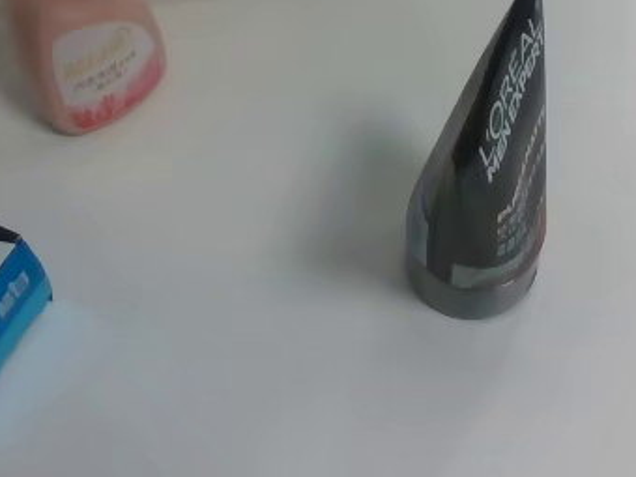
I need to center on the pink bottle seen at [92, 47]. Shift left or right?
Left
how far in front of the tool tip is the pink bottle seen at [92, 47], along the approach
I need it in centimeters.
Approximately 29.1cm
